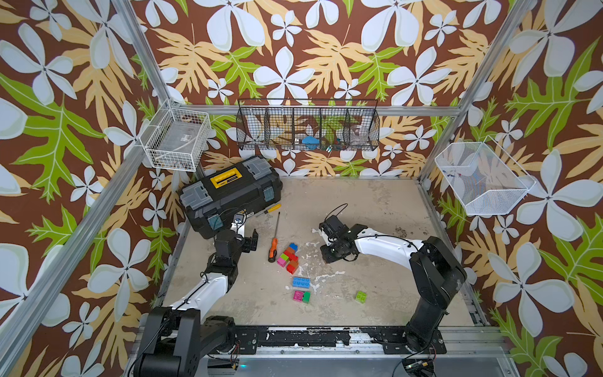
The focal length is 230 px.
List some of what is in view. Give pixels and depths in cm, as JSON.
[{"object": "lime green lego brick", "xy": [361, 297], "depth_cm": 83.7}, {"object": "red long lego brick", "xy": [291, 256], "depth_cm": 92.3}, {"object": "small yellow handled screwdriver", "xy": [271, 209], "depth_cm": 108.9}, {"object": "black deli toolbox", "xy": [218, 200], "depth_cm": 90.3}, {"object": "black wire basket", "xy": [308, 125], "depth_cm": 102.1}, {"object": "orange black handled screwdriver", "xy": [272, 253], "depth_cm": 92.8}]
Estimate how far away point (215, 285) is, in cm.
57.4
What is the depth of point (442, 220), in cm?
111.1
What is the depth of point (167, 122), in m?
0.90
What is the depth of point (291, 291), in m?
0.86
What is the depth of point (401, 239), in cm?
55.9
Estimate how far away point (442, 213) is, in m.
1.11
